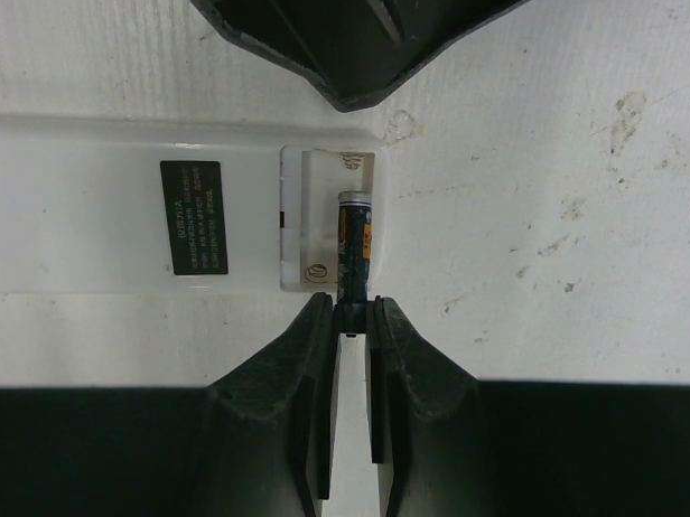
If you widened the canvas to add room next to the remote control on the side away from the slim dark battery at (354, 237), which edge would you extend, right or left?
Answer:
left
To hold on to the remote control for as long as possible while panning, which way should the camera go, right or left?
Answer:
left
